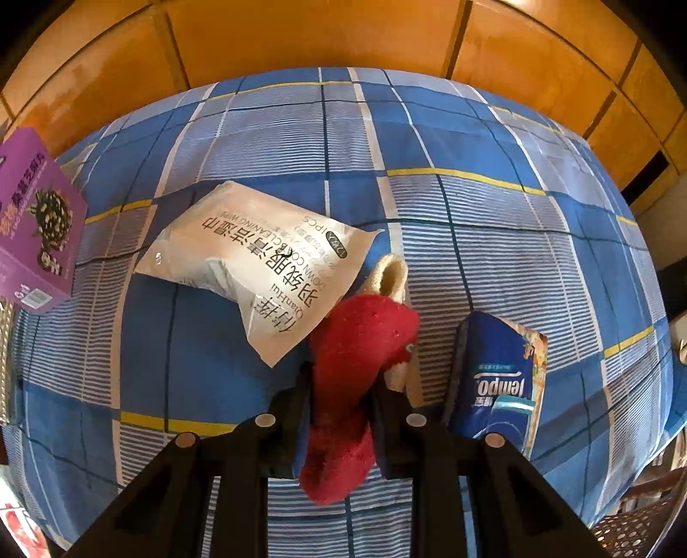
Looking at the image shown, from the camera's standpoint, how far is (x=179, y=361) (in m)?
0.122

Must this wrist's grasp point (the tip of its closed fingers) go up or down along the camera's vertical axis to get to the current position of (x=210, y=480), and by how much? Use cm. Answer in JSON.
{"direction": "down", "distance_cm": 1.9}

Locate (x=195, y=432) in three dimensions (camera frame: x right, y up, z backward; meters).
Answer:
(-0.073, -0.068, -0.109)

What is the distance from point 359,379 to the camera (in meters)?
0.096

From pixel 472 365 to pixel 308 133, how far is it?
201 mm

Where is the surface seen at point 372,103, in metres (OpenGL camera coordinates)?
(0.034, 0.191, -0.204)

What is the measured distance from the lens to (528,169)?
188 mm

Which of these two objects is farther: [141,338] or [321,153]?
[321,153]

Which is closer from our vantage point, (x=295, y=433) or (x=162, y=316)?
(x=295, y=433)

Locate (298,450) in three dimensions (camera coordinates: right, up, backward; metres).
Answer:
(-0.011, -0.045, -0.068)

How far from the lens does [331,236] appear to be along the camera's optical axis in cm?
12.5

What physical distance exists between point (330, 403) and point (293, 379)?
0.033 m

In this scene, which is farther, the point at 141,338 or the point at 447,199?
the point at 447,199

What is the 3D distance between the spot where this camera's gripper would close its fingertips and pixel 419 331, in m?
0.047

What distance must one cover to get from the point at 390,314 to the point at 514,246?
125 millimetres

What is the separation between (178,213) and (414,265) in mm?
161

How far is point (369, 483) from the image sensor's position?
103mm

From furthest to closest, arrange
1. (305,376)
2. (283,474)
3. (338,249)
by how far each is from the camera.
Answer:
(338,249) > (305,376) > (283,474)

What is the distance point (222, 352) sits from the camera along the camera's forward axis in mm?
125

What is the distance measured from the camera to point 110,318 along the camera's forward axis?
126 mm

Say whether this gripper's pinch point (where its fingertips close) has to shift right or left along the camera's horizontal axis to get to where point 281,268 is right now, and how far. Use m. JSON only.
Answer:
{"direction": "left", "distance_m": 0.025}

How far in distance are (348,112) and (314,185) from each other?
0.338 ft

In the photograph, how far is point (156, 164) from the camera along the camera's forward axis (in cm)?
17.3

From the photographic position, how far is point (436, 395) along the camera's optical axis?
121 millimetres

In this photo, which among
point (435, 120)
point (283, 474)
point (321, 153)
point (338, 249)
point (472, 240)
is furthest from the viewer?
point (435, 120)

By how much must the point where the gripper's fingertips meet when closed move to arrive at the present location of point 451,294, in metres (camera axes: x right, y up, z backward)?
(0.064, 0.039, -0.011)

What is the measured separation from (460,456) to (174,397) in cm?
13.4
